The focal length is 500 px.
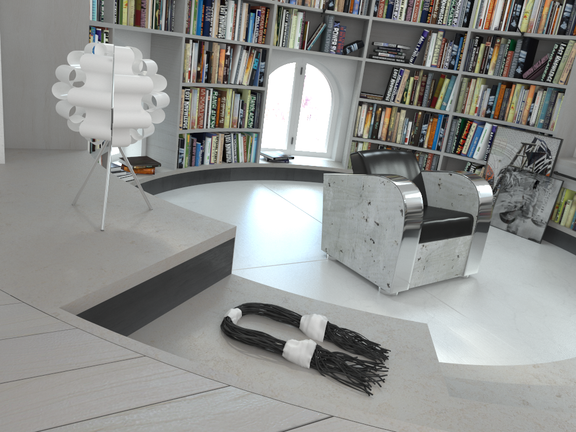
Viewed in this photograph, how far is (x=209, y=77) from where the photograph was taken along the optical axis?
4276 mm

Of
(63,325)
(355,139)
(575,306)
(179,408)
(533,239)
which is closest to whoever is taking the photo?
(179,408)

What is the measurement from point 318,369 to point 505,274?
260 centimetres

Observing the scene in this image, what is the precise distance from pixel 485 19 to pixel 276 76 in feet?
89.8

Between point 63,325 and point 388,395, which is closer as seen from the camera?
point 63,325

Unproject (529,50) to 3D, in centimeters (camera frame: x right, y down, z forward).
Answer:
(210, -131, 434)

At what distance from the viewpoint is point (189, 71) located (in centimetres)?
412

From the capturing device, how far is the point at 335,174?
314 cm

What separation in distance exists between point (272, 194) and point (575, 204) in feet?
8.26

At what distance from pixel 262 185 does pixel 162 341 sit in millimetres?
3536

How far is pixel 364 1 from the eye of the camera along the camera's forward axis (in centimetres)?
469

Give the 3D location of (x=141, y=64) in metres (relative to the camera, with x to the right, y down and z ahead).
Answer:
(-0.46, -0.43, 1.58)

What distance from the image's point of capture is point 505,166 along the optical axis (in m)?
4.44

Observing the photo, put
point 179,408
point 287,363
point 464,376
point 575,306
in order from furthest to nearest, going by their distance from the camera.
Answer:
point 575,306 → point 464,376 → point 287,363 → point 179,408

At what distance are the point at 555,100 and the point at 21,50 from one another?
3.96 m

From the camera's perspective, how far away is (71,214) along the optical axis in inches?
61.3

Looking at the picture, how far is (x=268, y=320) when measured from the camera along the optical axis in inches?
56.7

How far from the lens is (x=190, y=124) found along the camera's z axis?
169 inches

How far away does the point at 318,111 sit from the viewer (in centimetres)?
3246

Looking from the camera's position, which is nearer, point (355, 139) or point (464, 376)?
point (464, 376)

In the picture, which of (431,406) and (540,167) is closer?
(431,406)

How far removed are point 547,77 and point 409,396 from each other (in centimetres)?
386

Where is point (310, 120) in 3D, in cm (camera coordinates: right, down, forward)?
(145, -527, 3245)
